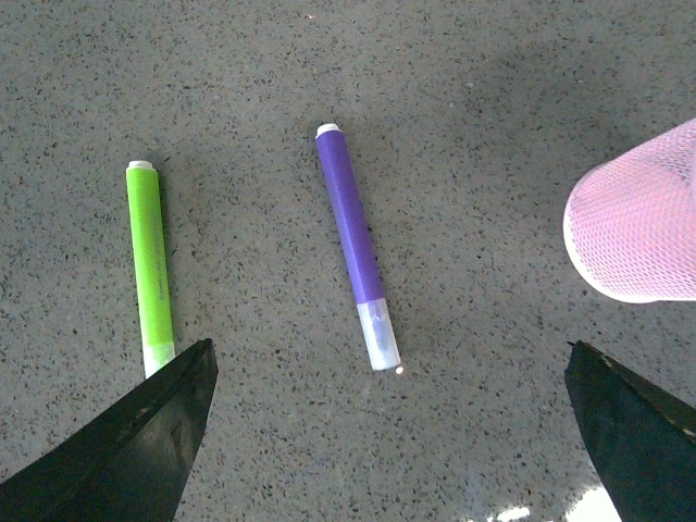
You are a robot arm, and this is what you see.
will need to grip the purple pen, how wide is it
Answer in cm. Tell me briefly.
Answer:
I'd say 1.5 cm.
Need to know how long the purple pen is before moving on. Answer in cm. Tell me briefly.
Answer:
That's around 13.2 cm.
which one is more distant the purple pen or the cup
Tell me briefly.
Answer:
The purple pen is farther.
